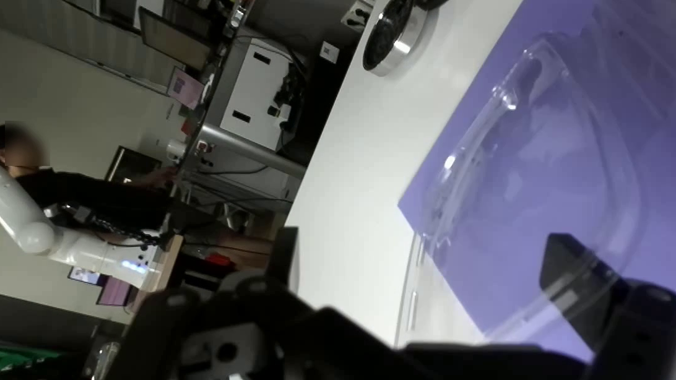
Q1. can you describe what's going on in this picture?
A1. the view is tilted sideways, with black gripper parts along the bottom and a clear plastic item lying partly on a purple sheet on a white table. in the background there's a person in dark clothes near a white robot arm, along with some screens and equipment.

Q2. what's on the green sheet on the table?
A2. the sheet is purple, not green, and a clear plastic item is on it.

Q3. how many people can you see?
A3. there's just one person in view.

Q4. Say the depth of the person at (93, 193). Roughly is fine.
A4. 1.5 m.

